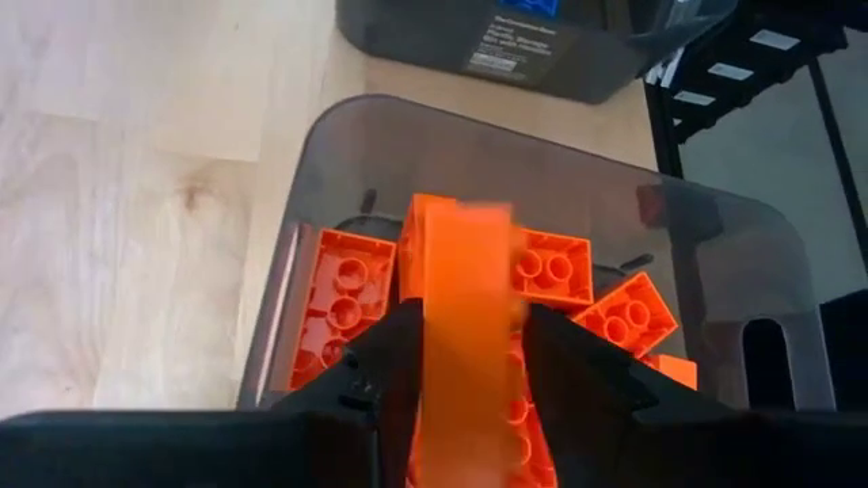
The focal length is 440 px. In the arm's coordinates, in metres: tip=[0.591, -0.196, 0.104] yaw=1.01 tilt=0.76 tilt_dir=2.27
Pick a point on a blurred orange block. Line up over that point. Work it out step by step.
Blurred orange block: pixel (464, 326)
Where the gripper would land: (478, 324)
Gap right in the image ≈ -0.008 m
Gap up in the image ≈ -0.004 m
Image right, in the arm's axes = (cos(yaw), sin(yaw)) = (cos(1.01), sin(1.01)) = (0.532, 0.847)
Image up, in the arm's axes = (-sin(yaw), cos(yaw)) = (-0.847, 0.532)
Move = gap right · image right + gap up · image up = -0.008 · (0.532, 0.847) + (-0.004) · (-0.847, 0.532) = (-0.001, -0.009) m
Target = tip + move = (0.591, -0.196) + (-0.001, -0.009) = (0.590, -0.205) m
Distance to move = √((-0.001)² + (-0.009)²) = 0.009 m
Already lined up (within 0.02 m)? 0.009 < 0.02, so yes
